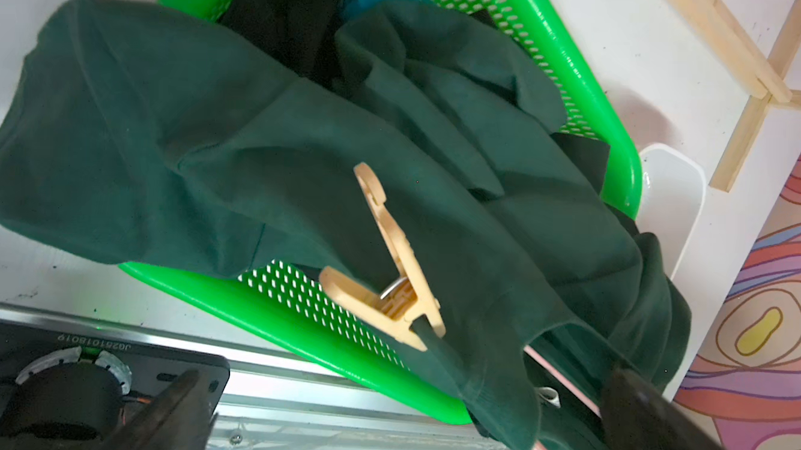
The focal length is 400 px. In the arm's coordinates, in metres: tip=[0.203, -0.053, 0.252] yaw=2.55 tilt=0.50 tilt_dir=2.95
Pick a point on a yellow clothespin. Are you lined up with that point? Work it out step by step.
Yellow clothespin: pixel (417, 302)
Spot straight below the gripper: (258, 153)
Offset right in the picture ≈ 0.024 m
Offset up in the picture ≈ -0.007 m
Picture right, in the arm's axes = (cos(yaw), sin(yaw)) = (cos(2.55), sin(2.55)) = (-0.830, 0.558)
Picture up, in the arm's axes = (-sin(yaw), cos(yaw)) = (-0.558, -0.830)
Move = offset right · picture right + offset up · picture up = 0.024 · (-0.830, 0.558) + (-0.007) · (-0.558, -0.830) = (-0.016, 0.019) m
Goal = tip + move = (0.203, -0.053) + (-0.016, 0.019) = (0.187, -0.034) m
Length of the move = √((-0.016)² + 0.019²) = 0.025 m
Lined up (within 0.02 m)? 0.025 ≥ 0.02, so no
